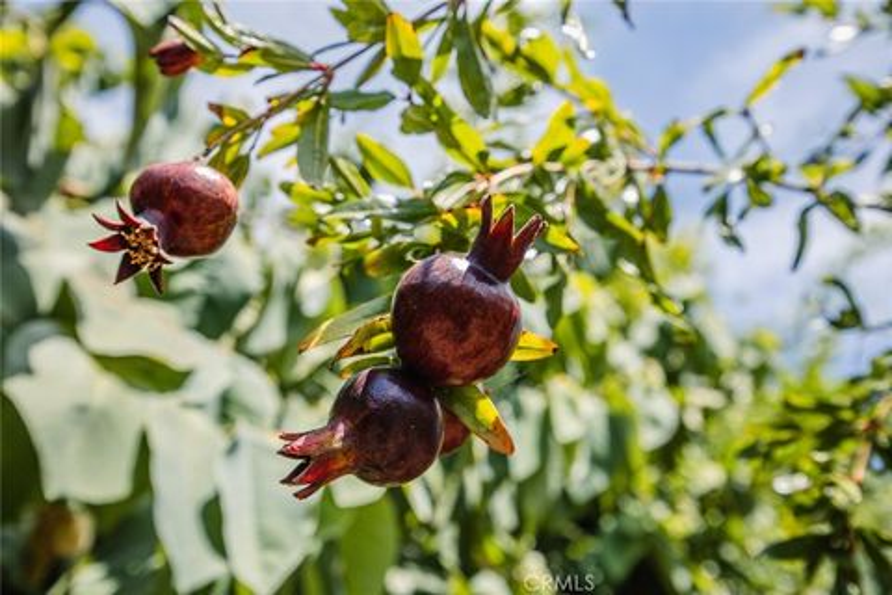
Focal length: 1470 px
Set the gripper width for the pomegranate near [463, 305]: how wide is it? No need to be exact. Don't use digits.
Five centimetres.
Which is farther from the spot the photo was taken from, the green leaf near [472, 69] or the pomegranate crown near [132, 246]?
The green leaf.
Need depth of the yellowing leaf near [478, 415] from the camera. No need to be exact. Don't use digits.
Sixty centimetres.
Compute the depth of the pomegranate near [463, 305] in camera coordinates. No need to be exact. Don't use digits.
Fifty-nine centimetres.
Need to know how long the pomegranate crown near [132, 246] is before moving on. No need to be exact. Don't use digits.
Four centimetres.
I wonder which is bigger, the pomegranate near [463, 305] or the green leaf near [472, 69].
The pomegranate.
